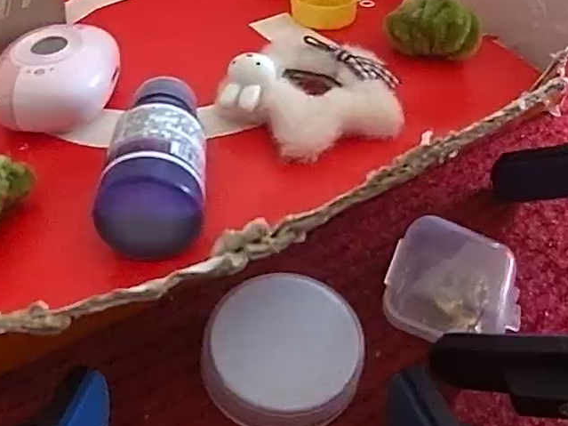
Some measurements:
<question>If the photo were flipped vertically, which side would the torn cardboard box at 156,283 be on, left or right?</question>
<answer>left</answer>
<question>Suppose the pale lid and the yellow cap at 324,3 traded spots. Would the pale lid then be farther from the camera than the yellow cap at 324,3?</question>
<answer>yes</answer>
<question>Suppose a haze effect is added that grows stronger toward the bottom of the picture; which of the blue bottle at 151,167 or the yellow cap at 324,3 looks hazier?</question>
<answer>the blue bottle</answer>
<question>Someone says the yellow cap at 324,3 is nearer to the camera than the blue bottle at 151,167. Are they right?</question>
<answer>no</answer>
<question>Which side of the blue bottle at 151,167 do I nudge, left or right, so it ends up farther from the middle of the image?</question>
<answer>right</answer>
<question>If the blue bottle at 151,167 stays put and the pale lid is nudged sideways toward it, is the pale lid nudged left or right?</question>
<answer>left</answer>
